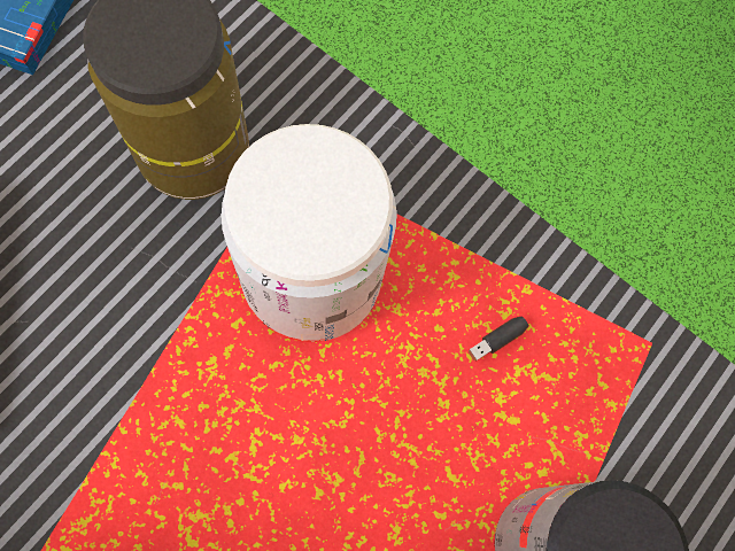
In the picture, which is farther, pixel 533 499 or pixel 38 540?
pixel 38 540

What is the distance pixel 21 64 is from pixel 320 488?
0.343 m

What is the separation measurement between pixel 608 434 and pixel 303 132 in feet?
0.879

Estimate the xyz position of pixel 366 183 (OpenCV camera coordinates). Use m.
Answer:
(0.000, -0.046, 0.389)

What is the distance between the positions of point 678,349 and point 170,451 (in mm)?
327

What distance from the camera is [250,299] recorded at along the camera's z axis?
45.4cm

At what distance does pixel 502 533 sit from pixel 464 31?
1.289 metres

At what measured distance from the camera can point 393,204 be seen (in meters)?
0.407

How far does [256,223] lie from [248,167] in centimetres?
3.0

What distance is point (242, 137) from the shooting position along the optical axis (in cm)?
49.6

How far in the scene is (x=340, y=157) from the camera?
1.288ft

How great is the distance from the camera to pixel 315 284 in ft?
1.253

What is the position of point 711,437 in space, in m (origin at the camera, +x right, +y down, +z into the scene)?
(0.216, 0.102, 0.497)

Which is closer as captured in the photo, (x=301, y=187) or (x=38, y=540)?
(x=301, y=187)

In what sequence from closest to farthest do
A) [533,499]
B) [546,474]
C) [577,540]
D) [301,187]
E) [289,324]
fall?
[577,540] → [301,187] → [533,499] → [289,324] → [546,474]

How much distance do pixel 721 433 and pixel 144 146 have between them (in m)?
0.393

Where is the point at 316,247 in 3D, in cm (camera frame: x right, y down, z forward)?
(-2.4, -1.3, 37.8)

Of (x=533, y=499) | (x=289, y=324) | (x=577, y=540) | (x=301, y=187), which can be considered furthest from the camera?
(x=289, y=324)

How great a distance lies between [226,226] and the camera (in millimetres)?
397

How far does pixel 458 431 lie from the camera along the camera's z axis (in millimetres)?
489

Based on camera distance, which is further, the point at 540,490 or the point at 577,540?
the point at 540,490

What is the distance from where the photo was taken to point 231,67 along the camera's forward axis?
42.5 centimetres

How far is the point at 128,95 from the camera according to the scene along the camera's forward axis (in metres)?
0.398
